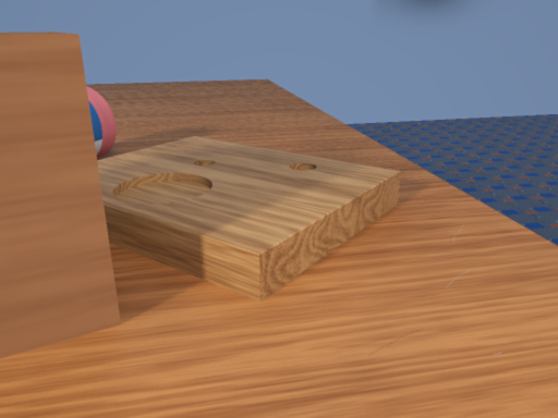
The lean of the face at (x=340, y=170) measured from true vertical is 90 degrees.
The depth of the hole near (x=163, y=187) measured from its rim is 0.5 centimetres.
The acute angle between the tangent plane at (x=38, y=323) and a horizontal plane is 90 degrees.
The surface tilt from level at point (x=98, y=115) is 71 degrees.
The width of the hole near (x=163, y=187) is 4.9 centimetres.
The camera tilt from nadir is 69 degrees.
